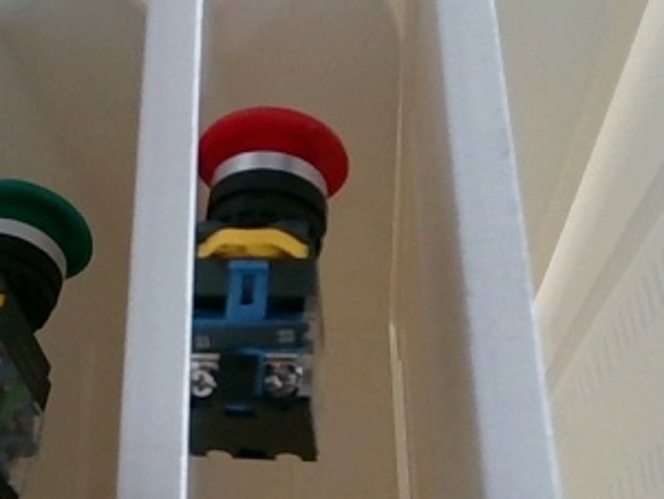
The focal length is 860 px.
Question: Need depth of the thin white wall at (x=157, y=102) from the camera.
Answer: ~18cm

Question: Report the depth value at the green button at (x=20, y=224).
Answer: ~20cm

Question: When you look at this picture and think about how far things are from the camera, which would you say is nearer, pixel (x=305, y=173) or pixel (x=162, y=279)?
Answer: pixel (x=162, y=279)

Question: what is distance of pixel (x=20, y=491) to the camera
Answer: ~18cm

